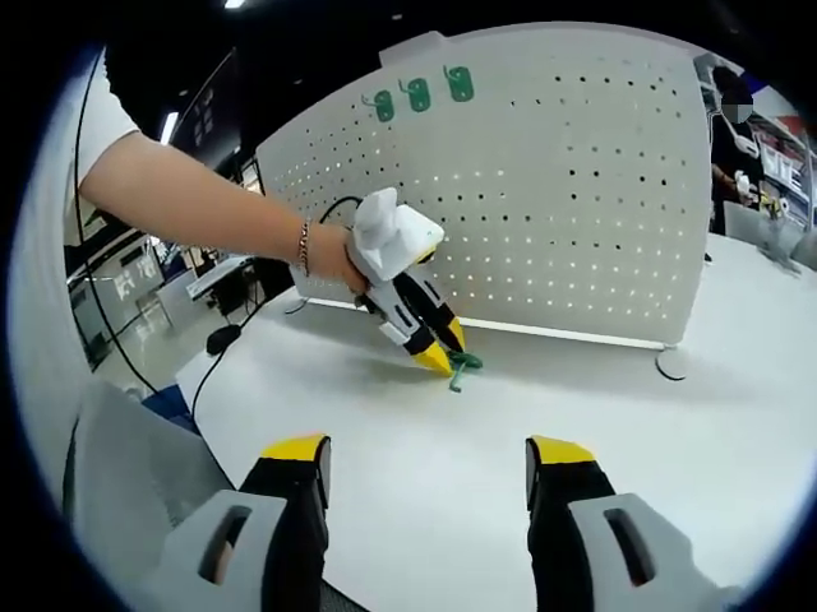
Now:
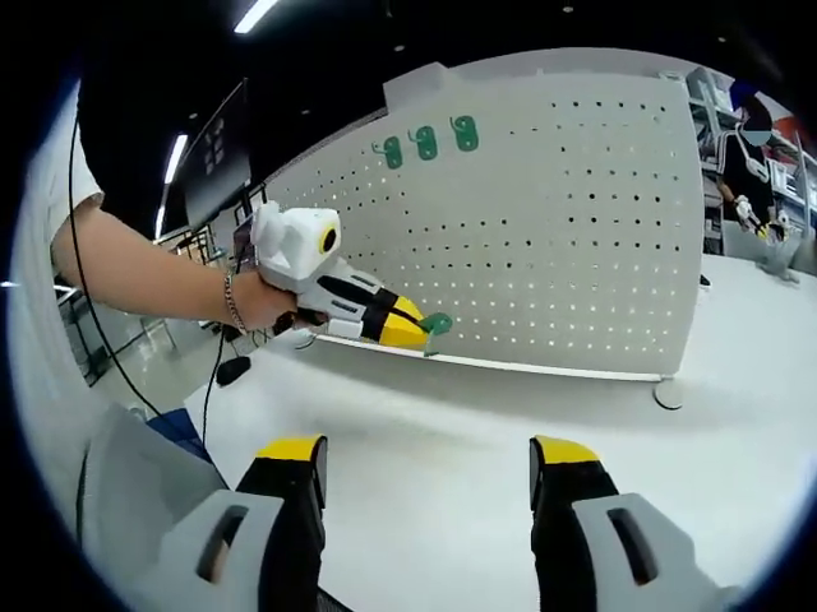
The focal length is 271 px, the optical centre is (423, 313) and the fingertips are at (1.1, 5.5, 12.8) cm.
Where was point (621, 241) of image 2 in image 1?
[624, 198]
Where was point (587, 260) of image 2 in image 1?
[589, 216]
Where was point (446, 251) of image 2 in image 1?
[439, 204]
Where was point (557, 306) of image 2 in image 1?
[556, 263]
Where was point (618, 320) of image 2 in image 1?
[621, 281]
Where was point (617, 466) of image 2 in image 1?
[617, 439]
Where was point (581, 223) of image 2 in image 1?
[582, 177]
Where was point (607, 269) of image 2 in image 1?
[609, 226]
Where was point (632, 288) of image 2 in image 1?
[636, 248]
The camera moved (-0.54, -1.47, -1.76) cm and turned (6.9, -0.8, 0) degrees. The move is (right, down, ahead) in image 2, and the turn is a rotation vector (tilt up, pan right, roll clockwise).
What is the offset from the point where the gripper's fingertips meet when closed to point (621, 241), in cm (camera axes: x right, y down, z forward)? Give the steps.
Same point in image 1: (624, 198)
Lens distortion: too large to triangulate
Depth by eye ≈ 22.5 cm
Right of the camera ≈ 21.1 cm
Down from the camera ≈ -7.7 cm
From the fingertips = (right, down, depth) − fingertips = (21.1, -7.7, 22.5) − (1.1, 5.5, 12.8) = (20.0, -13.2, 9.7) cm
Between the fingers? no
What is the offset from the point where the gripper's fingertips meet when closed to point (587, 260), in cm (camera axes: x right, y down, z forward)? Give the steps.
Same point in image 1: (589, 216)
Lens distortion: too large to triangulate
Depth by eye ≈ 25.5 cm
Right of the camera ≈ 18.2 cm
Down from the camera ≈ -5.8 cm
From the fingertips = (right, down, depth) − fingertips = (18.2, -5.8, 25.5) − (1.1, 5.5, 12.8) = (17.1, -11.3, 12.7) cm
Between the fingers? no
